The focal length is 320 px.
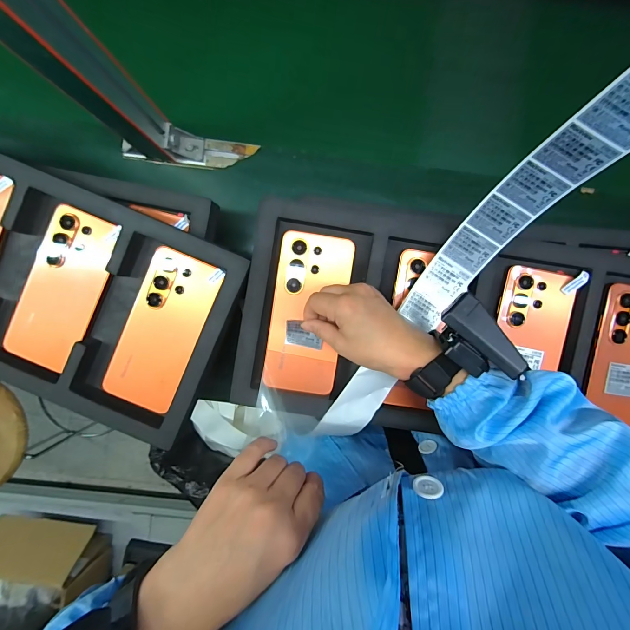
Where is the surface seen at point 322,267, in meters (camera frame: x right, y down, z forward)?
(0.009, -0.052, 0.346)

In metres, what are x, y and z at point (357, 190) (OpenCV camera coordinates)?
(0.065, -0.187, 0.474)

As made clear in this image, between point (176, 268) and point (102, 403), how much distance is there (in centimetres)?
16.2

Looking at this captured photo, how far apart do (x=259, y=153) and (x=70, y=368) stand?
0.37 metres

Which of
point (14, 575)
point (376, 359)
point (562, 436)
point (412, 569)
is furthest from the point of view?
point (14, 575)

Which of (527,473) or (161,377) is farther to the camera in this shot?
(161,377)

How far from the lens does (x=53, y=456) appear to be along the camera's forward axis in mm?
1209

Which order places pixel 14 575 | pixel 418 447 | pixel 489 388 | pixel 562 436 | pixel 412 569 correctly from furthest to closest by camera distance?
1. pixel 14 575
2. pixel 418 447
3. pixel 489 388
4. pixel 562 436
5. pixel 412 569

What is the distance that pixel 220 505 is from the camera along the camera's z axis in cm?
23.0

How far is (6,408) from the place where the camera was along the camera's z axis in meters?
0.82

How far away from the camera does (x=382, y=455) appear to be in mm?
343

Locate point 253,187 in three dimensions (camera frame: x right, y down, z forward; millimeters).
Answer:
(-88, -189, 471)

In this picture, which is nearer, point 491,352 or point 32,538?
point 491,352

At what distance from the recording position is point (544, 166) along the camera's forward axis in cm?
23.4

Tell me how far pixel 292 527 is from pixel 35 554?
1.24 meters

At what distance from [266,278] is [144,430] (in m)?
0.20

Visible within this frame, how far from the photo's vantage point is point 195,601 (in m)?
0.21

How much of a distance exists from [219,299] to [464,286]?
25.2 centimetres

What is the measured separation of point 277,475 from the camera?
250 mm

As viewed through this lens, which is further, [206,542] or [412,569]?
[206,542]

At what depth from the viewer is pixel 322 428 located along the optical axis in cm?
35.2

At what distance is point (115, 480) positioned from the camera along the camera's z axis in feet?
4.09
